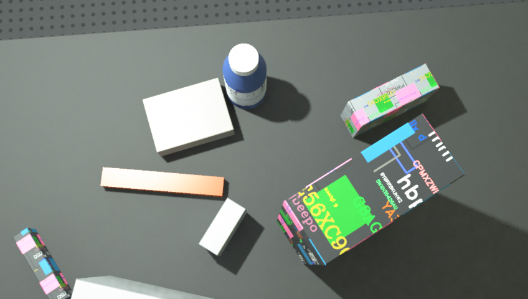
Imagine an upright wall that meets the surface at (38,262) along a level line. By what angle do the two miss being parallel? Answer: 90°
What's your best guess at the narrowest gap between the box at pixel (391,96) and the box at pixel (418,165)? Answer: 34 mm
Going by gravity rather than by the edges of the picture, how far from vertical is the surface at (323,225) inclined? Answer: 90°
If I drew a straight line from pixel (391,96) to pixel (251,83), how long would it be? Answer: 154 mm
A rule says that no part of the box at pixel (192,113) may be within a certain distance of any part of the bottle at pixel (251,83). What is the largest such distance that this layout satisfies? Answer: 5 mm
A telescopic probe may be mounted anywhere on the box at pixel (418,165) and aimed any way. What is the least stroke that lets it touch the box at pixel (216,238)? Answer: 35 mm
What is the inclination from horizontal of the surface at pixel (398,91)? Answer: 0°
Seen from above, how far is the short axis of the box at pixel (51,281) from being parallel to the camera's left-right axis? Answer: 35°
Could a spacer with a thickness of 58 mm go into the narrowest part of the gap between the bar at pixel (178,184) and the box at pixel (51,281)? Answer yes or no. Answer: yes
